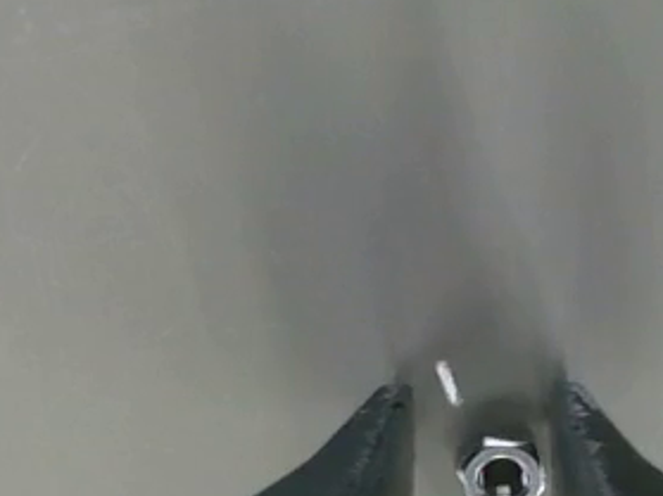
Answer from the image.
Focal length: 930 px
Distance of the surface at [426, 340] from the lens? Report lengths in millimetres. 147 mm
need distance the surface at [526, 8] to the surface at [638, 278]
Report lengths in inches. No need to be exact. 2 in
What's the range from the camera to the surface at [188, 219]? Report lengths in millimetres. 147 mm
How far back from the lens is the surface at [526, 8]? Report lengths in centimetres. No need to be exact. 13 cm
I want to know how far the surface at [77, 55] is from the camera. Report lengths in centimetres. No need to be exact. 14 cm
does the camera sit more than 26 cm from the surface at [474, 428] No
